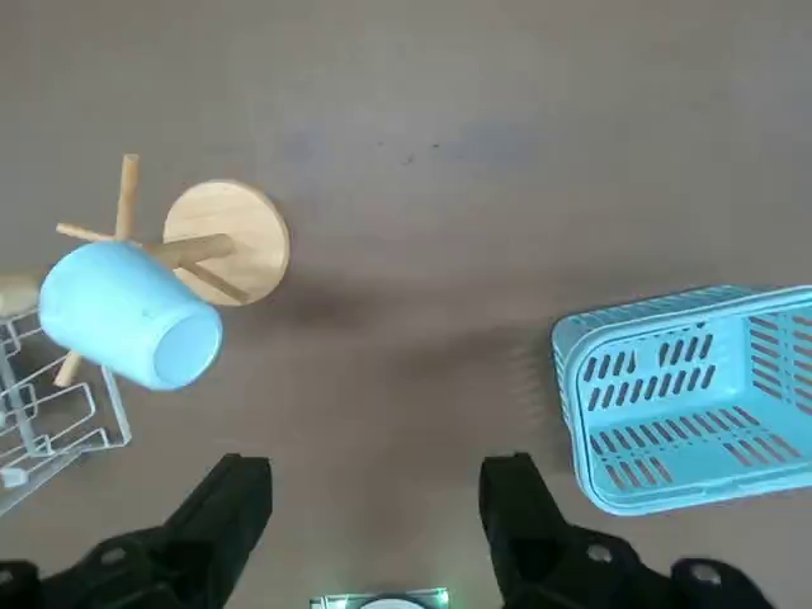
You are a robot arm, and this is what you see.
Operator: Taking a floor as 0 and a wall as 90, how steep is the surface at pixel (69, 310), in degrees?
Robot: 16°
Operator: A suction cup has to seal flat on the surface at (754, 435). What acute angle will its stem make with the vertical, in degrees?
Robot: 85°
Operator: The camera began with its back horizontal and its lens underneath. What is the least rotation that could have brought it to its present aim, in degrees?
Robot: 13°
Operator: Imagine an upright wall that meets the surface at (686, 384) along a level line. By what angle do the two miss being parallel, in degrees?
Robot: 90°
